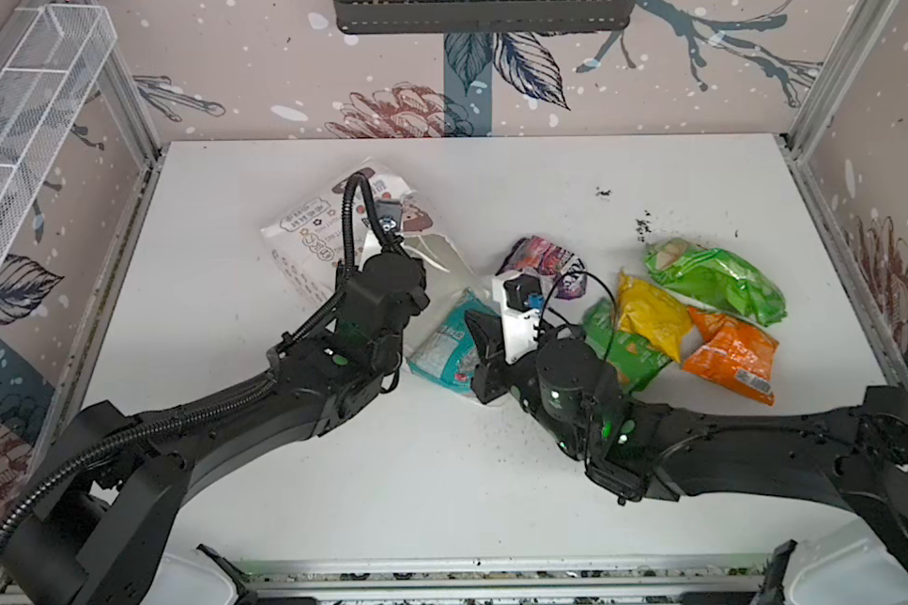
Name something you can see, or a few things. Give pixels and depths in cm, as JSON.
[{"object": "white wire mesh basket", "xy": [2, 139], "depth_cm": 81.1}]
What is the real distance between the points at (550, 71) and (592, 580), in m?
0.767
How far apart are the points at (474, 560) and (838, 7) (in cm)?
96.8
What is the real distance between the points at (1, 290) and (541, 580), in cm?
76.3
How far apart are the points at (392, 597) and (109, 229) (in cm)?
75.9
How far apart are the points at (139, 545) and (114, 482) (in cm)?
7.4
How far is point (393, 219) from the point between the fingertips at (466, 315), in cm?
16.3
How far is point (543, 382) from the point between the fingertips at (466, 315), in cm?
20.3
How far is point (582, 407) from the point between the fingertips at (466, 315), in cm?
22.0
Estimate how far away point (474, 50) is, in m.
1.135
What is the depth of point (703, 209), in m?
1.135
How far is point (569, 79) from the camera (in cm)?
117.5
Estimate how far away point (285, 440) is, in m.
0.580
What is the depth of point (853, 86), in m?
1.126
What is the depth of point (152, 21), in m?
1.078
